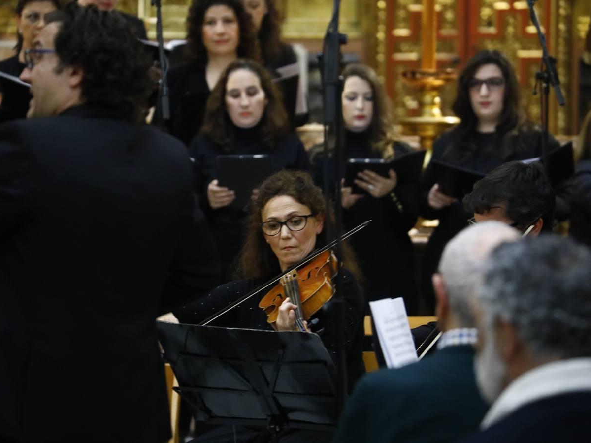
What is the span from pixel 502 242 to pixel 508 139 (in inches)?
256

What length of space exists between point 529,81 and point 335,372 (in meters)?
10.2

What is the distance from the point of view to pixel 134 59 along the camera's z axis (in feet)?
15.5

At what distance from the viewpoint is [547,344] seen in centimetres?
329

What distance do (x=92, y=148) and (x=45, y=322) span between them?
15.1 inches

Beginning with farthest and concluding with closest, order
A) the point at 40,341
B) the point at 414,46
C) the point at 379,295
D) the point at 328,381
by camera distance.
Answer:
1. the point at 414,46
2. the point at 379,295
3. the point at 328,381
4. the point at 40,341

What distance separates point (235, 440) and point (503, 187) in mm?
1165

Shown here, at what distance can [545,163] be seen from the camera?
9180mm

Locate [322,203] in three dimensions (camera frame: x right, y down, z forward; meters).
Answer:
(0.10, -0.06, 7.66)

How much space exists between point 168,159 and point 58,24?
38 centimetres

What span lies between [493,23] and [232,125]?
609 cm

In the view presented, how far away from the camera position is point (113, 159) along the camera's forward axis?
455 centimetres

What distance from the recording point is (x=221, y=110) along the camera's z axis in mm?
10281

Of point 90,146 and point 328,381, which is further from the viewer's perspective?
point 328,381

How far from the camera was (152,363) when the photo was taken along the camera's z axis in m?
4.73

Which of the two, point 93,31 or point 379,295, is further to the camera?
point 379,295

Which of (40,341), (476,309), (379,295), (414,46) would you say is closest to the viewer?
(476,309)

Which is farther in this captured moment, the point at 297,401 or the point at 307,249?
the point at 307,249

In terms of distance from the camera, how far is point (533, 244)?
337 cm

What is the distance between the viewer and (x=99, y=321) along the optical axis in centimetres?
448

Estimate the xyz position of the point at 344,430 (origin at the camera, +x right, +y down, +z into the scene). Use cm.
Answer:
(9, 39, 403)

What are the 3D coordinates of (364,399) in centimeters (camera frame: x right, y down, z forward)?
(12, 32, 395)

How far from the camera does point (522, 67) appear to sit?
52.5ft
